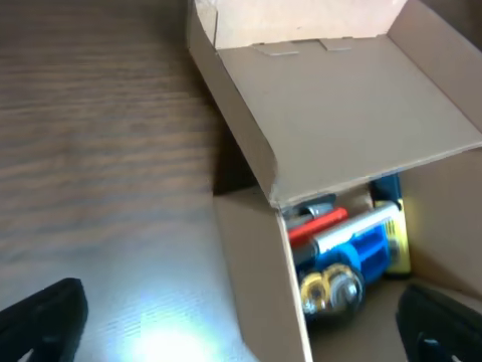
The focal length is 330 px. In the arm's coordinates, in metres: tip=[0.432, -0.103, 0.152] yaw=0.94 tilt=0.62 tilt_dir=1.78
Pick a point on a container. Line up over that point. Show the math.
Container: pixel (257, 250)
Where the gripper would land: (143, 224)
Gap right in the image: about 0.060 m
Gap up in the image: about -0.011 m
Image right, in the arm's axes = (cos(yaw), sin(yaw)) = (cos(0.94), sin(0.94)) = (0.590, 0.808)
Image up, in the arm's axes = (-sin(yaw), cos(yaw)) = (-0.808, 0.590)
Move = gap right * image right + gap up * image up = 0.060 * (0.590, 0.808) + (-0.011) * (-0.808, 0.590) = (0.044, 0.042) m
Goal = tip + move = (0.432, -0.103) + (0.044, 0.042) = (0.476, -0.061) m
Length of the move = sqrt(0.044^2 + 0.042^2) = 0.061 m
Already lined up (within 0.02 m)? 0.061 >= 0.02, so no
